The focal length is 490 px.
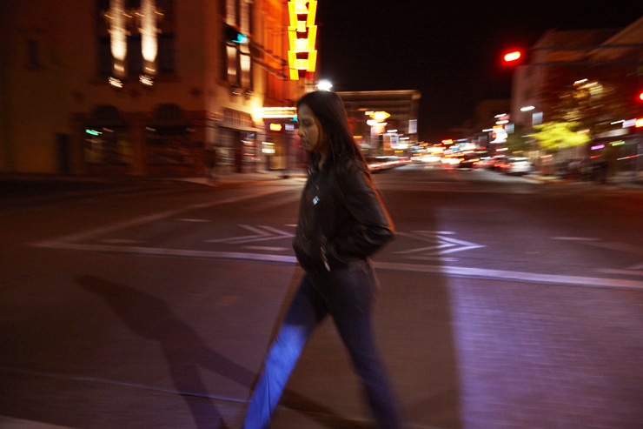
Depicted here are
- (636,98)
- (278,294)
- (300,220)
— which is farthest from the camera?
(636,98)

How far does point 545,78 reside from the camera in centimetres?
3612

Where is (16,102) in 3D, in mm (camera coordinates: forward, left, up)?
(29828, 18389, 6768)

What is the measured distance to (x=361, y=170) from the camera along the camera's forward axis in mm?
2113

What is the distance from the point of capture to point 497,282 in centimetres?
568

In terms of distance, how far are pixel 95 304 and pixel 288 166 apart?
1222 inches

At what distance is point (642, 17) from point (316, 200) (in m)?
43.7

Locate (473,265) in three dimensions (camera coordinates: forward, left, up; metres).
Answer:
(6.51, -2.00, -0.68)

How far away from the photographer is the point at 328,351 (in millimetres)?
3721

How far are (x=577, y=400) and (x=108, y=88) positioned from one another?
1176 inches

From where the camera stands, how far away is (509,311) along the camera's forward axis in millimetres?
4637

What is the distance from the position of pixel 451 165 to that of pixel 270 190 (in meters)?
47.9

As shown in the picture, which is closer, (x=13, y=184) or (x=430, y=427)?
(x=430, y=427)

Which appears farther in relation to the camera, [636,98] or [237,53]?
[237,53]

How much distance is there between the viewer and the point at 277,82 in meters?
39.4

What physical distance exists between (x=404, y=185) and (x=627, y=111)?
47.1ft

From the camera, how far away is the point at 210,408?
2896 millimetres

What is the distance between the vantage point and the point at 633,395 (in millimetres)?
3068

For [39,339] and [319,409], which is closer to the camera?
[319,409]

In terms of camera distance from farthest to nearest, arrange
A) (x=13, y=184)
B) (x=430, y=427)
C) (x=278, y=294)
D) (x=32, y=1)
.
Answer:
(x=32, y=1), (x=13, y=184), (x=278, y=294), (x=430, y=427)

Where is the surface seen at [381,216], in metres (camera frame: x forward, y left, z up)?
(2.03, -0.24, -0.01)

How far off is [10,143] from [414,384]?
3399 centimetres

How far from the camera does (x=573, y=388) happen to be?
3158mm
